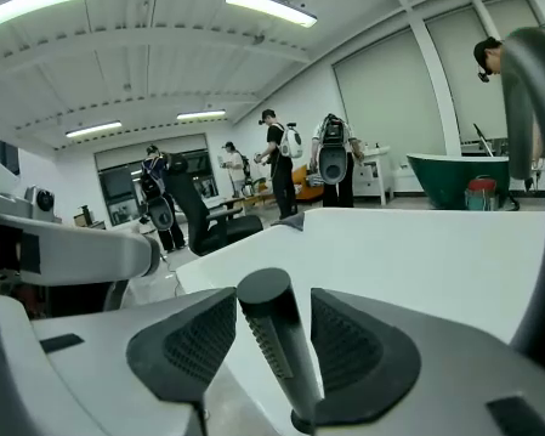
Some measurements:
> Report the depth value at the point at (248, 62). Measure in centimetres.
Around 270.6 cm.
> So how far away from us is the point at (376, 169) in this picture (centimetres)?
234.8 cm.
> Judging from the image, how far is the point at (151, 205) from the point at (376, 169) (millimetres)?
Somewhere around 3132 mm.
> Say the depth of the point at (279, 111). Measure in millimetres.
It's roughly 4019 mm from the lens.
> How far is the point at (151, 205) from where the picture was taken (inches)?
Depth: 83.8 in.
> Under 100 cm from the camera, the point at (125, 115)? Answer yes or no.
no
